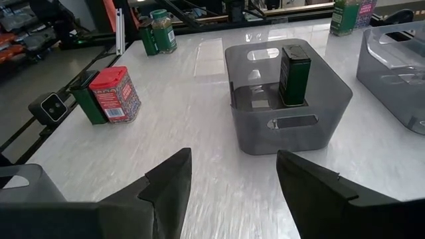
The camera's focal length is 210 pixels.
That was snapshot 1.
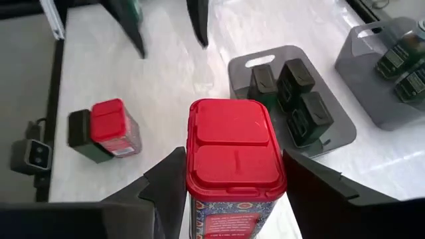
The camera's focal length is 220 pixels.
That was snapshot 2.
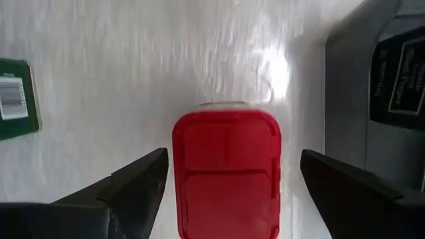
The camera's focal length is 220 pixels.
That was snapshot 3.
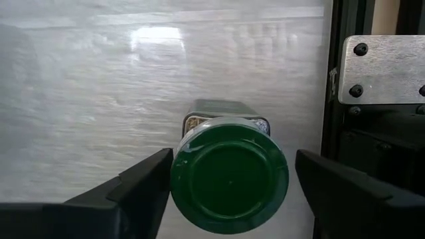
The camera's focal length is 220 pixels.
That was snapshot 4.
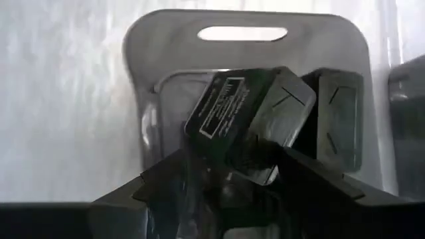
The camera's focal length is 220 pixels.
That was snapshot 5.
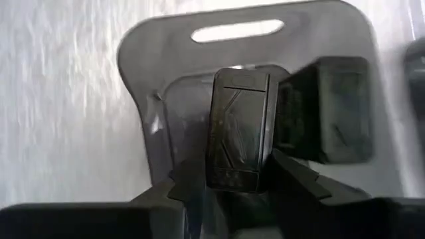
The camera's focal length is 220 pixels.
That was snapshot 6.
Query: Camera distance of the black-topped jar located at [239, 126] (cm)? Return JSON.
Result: {"estimate_cm": 9.8}
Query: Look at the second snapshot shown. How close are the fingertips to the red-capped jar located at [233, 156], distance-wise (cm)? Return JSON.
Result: {"estimate_cm": 1.3}
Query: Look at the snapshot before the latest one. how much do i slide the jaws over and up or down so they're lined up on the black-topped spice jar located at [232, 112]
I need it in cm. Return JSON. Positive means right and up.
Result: {"right_cm": -0.2, "up_cm": 2.2}
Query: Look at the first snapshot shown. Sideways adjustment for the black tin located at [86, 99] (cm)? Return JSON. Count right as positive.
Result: {"right_cm": -22.6}
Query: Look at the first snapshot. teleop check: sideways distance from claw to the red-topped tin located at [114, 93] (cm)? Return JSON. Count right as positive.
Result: {"right_cm": -17.5}
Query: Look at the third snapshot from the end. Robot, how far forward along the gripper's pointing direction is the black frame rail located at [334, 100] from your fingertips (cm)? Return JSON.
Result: {"estimate_cm": 7.4}
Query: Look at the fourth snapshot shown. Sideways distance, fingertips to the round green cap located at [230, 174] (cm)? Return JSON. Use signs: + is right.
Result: {"right_cm": -0.5}
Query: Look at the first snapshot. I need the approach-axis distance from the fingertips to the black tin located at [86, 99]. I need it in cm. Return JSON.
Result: {"estimate_cm": 24.7}
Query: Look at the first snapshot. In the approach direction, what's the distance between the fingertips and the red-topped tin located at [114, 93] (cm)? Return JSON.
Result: {"estimate_cm": 24.2}
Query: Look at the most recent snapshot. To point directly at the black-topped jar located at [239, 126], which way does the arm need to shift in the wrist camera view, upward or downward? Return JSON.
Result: {"estimate": "up"}
